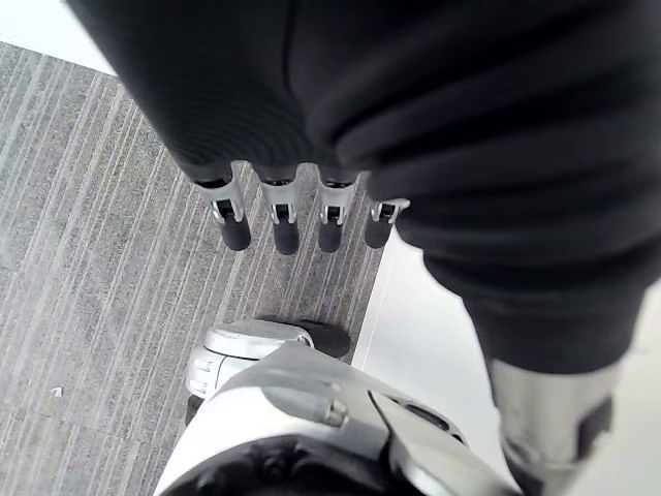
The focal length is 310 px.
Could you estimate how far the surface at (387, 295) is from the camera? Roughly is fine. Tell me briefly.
The z-distance from the camera to the surface at (387, 295) is 57 cm.
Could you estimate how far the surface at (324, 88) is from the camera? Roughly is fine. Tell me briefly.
The z-distance from the camera to the surface at (324, 88) is 6 cm.
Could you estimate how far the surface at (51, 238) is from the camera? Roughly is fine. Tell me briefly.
The z-distance from the camera to the surface at (51, 238) is 56 cm.
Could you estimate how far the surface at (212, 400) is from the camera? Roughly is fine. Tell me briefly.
The z-distance from the camera to the surface at (212, 400) is 13 cm.
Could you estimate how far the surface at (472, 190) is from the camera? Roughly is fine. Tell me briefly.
The z-distance from the camera to the surface at (472, 190) is 6 cm.
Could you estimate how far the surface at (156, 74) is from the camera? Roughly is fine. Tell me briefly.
The z-distance from the camera to the surface at (156, 74) is 6 cm.
